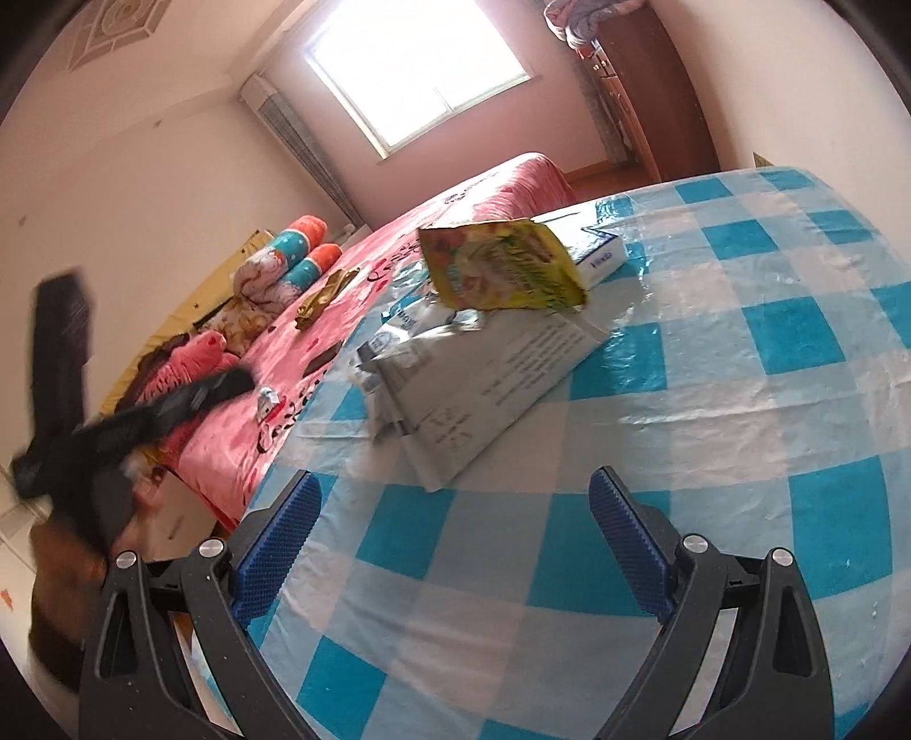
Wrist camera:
I'd like to know which is nearer the camera: the yellow-green wrapper seen at (507, 268) or the bed seen at (319, 342). Answer in a sentence.

Of the yellow-green wrapper seen at (507, 268) and the bed seen at (319, 342), the lower depth value goes to the yellow-green wrapper.

What's the physical length of the yellow-green wrapper seen at (507, 268)? Answer in a sentence.

The object referred to as the yellow-green wrapper seen at (507, 268) is roughly 8.2 centimetres long.

Which is nearer in depth, the tablecloth seen at (712, 456) or the grey foil pouch seen at (484, 393)? Answer in a sentence.

Between the tablecloth seen at (712, 456) and the grey foil pouch seen at (484, 393), the lens is nearest to the tablecloth.

The grey foil pouch seen at (484, 393) from the bed seen at (319, 342), distance? Answer in a sentence.

The vector from the grey foil pouch seen at (484, 393) to the bed seen at (319, 342) has a length of 87.3 centimetres.

